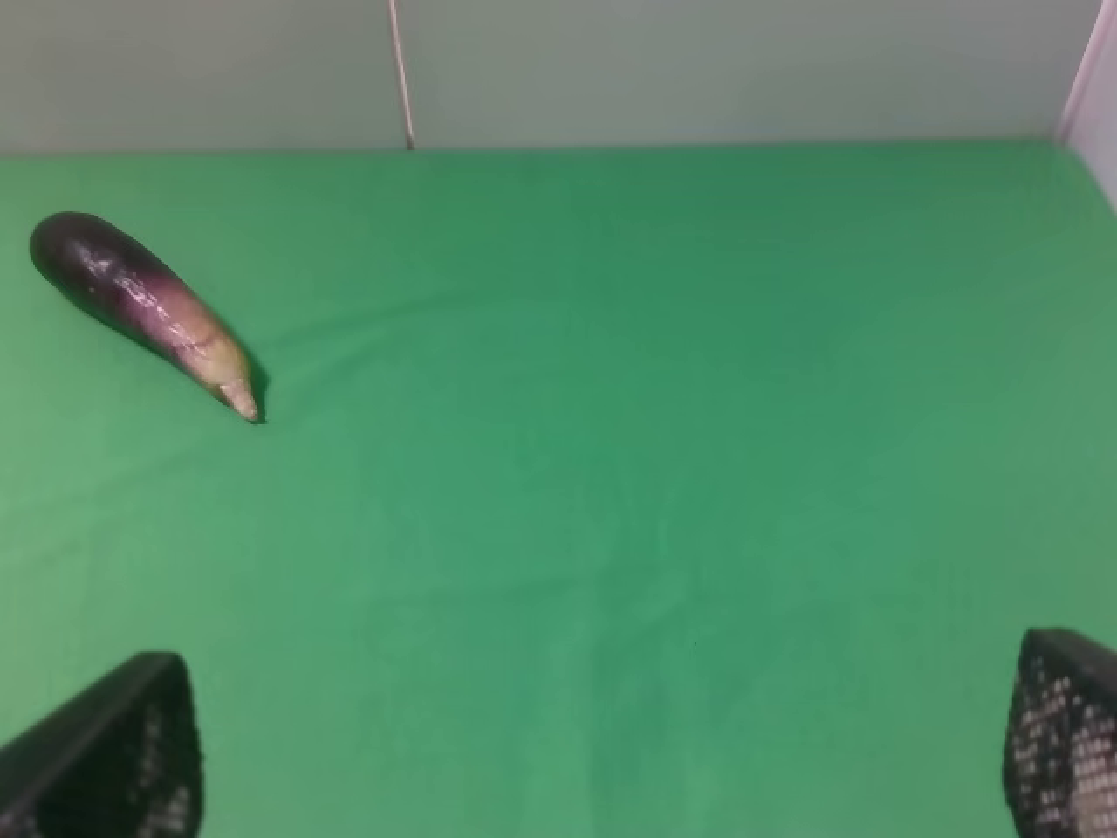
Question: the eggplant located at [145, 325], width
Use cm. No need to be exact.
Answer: 4 cm

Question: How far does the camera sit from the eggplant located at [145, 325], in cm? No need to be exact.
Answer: 52 cm

